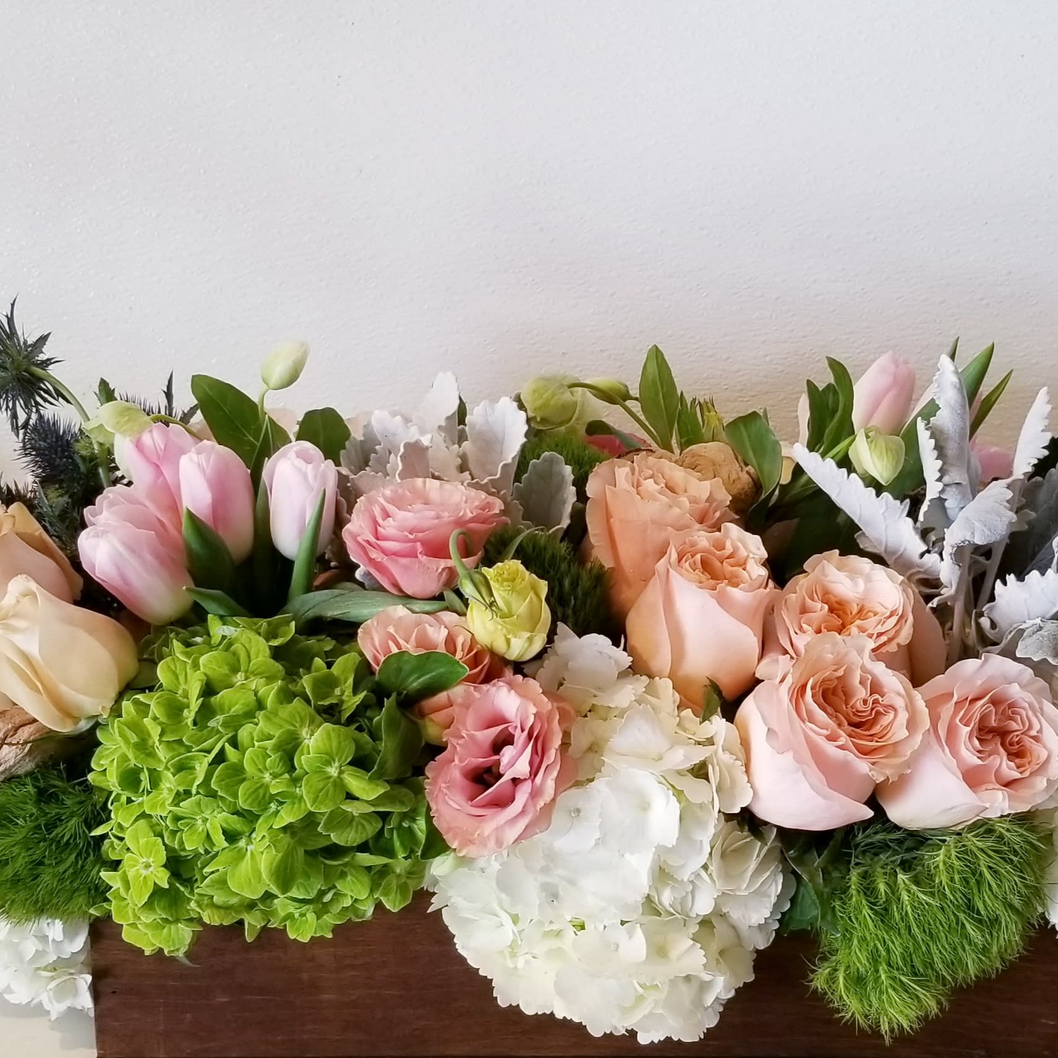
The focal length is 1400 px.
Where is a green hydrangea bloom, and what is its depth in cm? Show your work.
Pixel: (257, 788)
Edge pixels: (110, 802), (418, 774)
Size in the image = √((418 − 110)² + (802 − 774)²) = 309 px
Actual size ≈ 12.7 cm
Distance from the camera = focal length × actual size ÷ size in the image = 1400 × 12.7 ÷ 309 = 57.5 cm
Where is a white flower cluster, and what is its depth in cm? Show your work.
Pixel: (625, 865)
Edge pixels: (600, 1033), (650, 679)
Size in the image = √((650 − 600)² + (1033 − 679)²) = 358 px
Actual size ≈ 15.3 cm
Distance from the camera = focal length × actual size ÷ size in the image = 1400 × 15.3 ÷ 358 = 59.8 cm
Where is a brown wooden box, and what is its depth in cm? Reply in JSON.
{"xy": [464, 1017], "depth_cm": 66.7}
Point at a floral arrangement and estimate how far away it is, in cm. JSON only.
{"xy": [557, 682], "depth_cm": 60.8}
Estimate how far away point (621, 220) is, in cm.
84.3
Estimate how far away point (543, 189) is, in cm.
83.6
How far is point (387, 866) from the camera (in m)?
0.591
